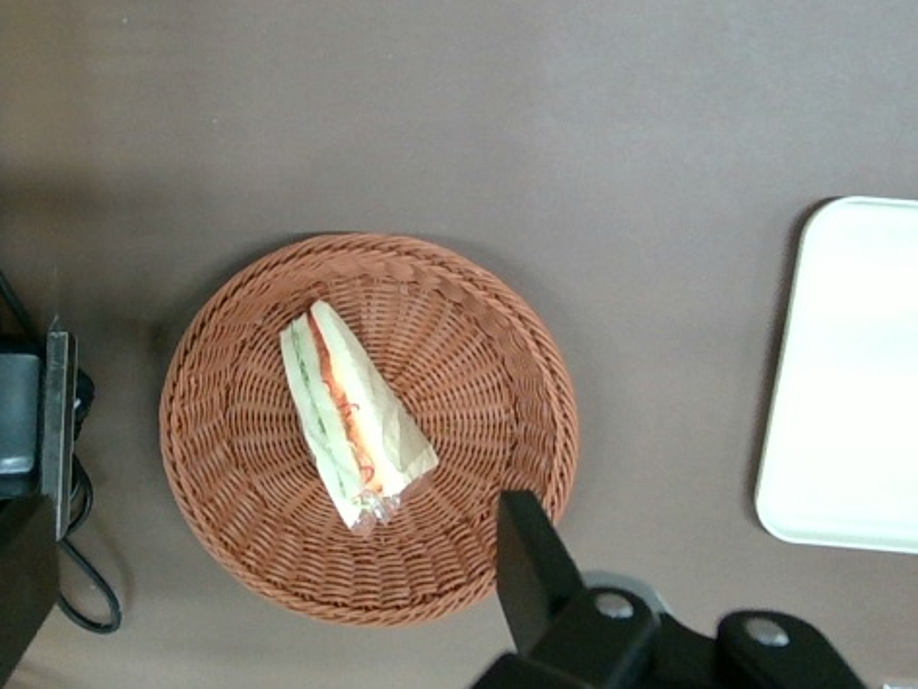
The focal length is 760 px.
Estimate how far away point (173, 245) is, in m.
0.566
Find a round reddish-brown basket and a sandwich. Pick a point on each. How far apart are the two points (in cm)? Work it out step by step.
Round reddish-brown basket: at (235, 435), depth ≈ 57.7 cm
Sandwich: at (356, 416), depth ≈ 47.9 cm
Gap in the image plane ≈ 10.2 cm
Depth gap = 57.7 - 47.9 = 9.8 cm
Distance = √(gap in the image plane² + depth gap²) = √(10.2² + 9.8²) = 14.1 cm
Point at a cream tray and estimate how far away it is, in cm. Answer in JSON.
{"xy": [885, 377], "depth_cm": 55.0}
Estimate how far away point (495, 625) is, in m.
0.610
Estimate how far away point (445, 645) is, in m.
0.615
